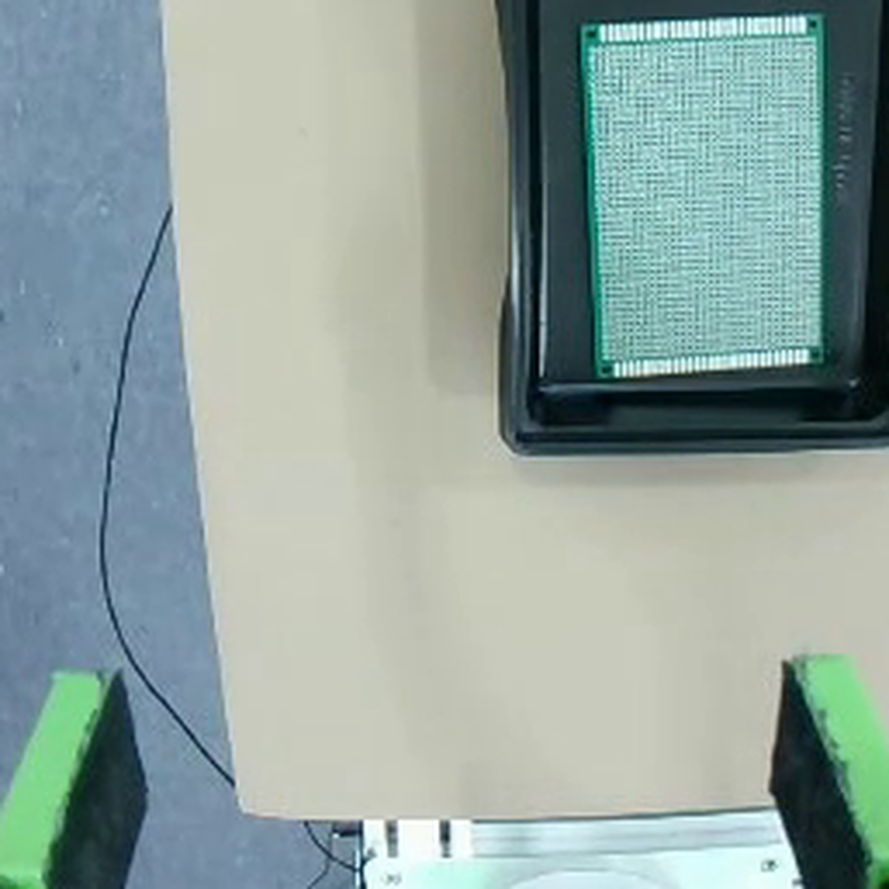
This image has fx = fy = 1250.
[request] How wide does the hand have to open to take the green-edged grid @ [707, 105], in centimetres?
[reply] 8 centimetres.
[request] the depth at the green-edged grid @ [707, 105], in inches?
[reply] 16 inches.
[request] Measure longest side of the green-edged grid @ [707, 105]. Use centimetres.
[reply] 12 centimetres.
